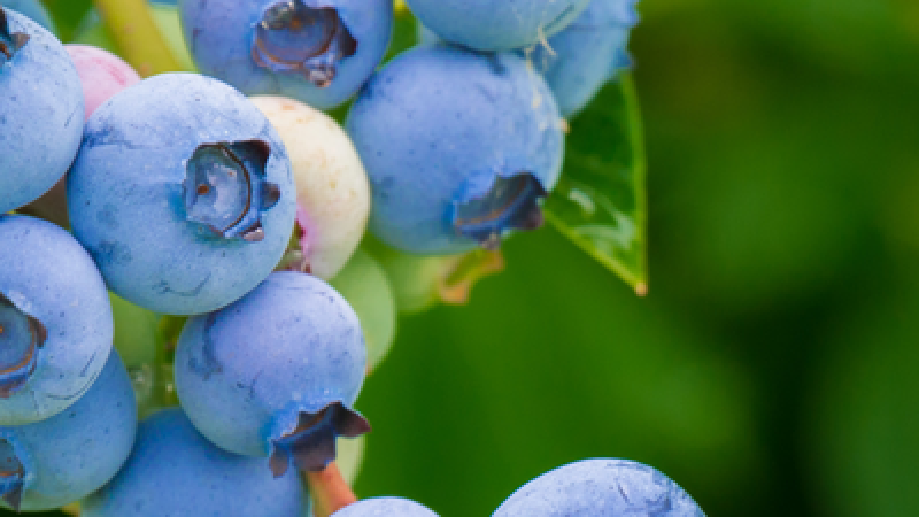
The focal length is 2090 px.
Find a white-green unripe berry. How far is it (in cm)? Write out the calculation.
Location: (322, 182)
Edges: (297, 99), (343, 267)
Span in pixels = √((343 - 297)² + (267 - 99)²) = 174 px
Actual span ≈ 1.1 cm
Depth = focal length · actual span / span in pixels = 2090 · 1.1 / 174 = 13.2 cm
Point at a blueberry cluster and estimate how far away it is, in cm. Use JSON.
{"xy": [272, 325], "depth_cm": 12.3}
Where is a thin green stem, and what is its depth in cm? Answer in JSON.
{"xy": [132, 24], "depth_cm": 14.0}
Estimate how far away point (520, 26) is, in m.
0.134
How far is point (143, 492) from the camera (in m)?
0.129
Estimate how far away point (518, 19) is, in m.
0.133
